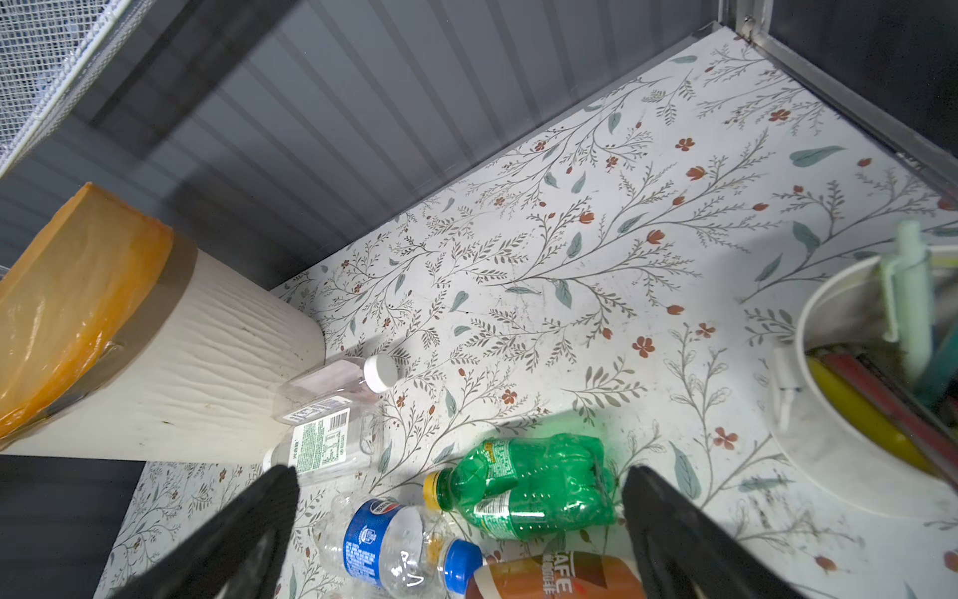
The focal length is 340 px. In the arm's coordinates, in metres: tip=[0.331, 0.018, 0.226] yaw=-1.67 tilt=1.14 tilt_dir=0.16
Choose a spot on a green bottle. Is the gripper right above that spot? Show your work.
Green bottle: pixel (527, 487)
Where the gripper would land: (599, 520)
Gap right in the picture ≈ -0.046 m
Gap up in the picture ≈ 0.020 m
Picture right, in the arm's axes = (cos(yaw), sin(yaw)) = (cos(-1.67), sin(-1.67)) = (-0.099, -0.995)
Picture up, in the arm's axes = (-sin(yaw), cos(yaw)) = (0.995, -0.099)
Move = gap right · picture right + gap up · picture up = -0.046 · (-0.099, -0.995) + 0.020 · (0.995, -0.099) = (0.024, 0.044) m
Goal = tip + move = (0.331, 0.018) + (0.024, 0.044) = (0.355, 0.062) m
Length of the move = √(0.024² + 0.044²) = 0.050 m
Lined up (within 0.02 m)? 0.050 ≥ 0.02, so no
